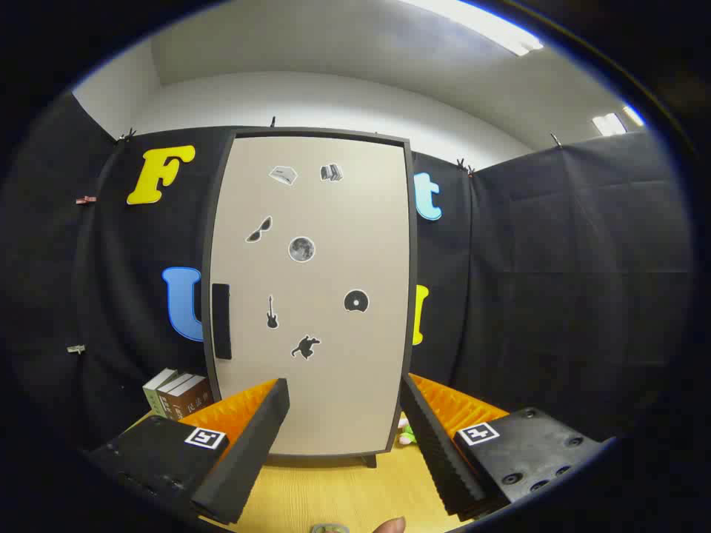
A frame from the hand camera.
which of the spot at pixel (193,141) and the spot at pixel (441,317) does the camera see from farther away
=> the spot at pixel (441,317)
Please report the distance between the lens and the spot at pixel (410,302).
=> about 17.2 in
distance camera the spot at pixel (254,354)
=> about 14.1 in
What distance separates the spot at pixel (487,296) from the camera?
=> about 38.9 in
Tell me how far into the scene the spot at pixel (333,411) sits, measured from the camera.
=> about 15.1 in
